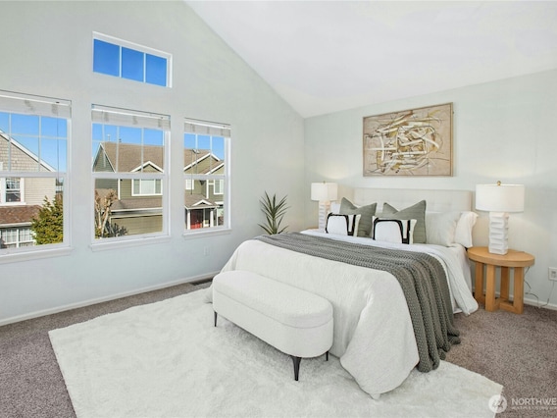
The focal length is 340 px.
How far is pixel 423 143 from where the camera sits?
14.2ft

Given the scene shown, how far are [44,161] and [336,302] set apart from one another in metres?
3.04

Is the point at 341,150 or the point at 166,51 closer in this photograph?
the point at 166,51

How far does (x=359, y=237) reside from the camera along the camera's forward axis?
12.5 ft

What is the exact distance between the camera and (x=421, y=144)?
14.3 ft

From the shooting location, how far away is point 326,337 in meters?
2.26

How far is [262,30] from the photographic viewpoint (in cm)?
414

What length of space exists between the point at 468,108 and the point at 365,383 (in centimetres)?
335

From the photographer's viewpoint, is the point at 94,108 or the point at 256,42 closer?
the point at 94,108

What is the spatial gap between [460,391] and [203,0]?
451 centimetres

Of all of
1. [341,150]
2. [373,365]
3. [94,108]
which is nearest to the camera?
[373,365]

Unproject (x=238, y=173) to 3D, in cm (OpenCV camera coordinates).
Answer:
(-57, -51, 482)

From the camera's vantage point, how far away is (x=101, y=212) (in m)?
3.67

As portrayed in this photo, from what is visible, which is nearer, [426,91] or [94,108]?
[94,108]

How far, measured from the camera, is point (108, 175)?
3.65 meters

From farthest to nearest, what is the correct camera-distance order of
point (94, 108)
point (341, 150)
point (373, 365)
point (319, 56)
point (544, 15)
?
point (341, 150)
point (319, 56)
point (94, 108)
point (544, 15)
point (373, 365)

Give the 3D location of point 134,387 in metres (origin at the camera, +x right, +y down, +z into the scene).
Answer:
(-0.90, 1.12, 2.08)

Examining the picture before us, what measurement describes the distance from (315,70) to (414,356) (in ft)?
12.0

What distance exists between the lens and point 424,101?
169 inches

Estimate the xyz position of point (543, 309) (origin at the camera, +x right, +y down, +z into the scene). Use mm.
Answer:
(2653, 1008, 3501)

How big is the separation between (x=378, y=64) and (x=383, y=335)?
3.20 metres

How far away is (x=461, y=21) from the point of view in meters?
3.16

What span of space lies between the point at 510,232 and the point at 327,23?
2.99 metres
